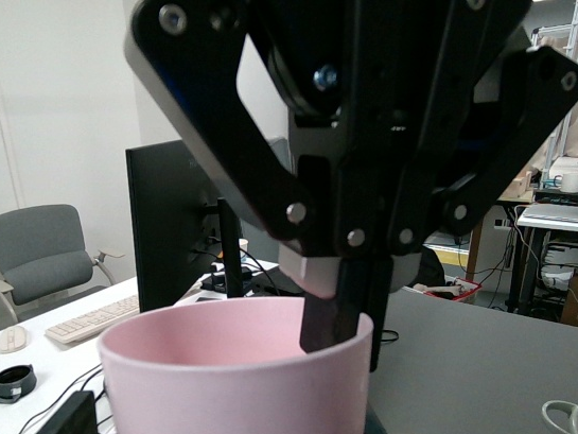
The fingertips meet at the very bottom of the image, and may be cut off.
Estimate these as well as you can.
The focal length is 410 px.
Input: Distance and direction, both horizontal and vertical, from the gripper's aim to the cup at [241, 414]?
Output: The lateral and vertical move bringing the gripper in line with the cup at [241, 414] is 1.0 cm right and 3.4 cm up.
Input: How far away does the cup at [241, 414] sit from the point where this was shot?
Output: The camera sees the cup at [241, 414] at a depth of 9.2 cm.
